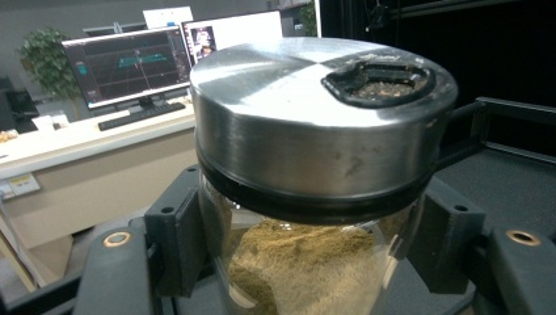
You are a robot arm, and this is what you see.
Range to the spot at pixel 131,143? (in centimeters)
127.7

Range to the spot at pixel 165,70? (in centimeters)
168.5

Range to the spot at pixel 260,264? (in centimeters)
6.6

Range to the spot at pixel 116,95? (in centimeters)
155.5

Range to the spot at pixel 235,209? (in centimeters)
6.3

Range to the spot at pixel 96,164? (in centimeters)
124.6

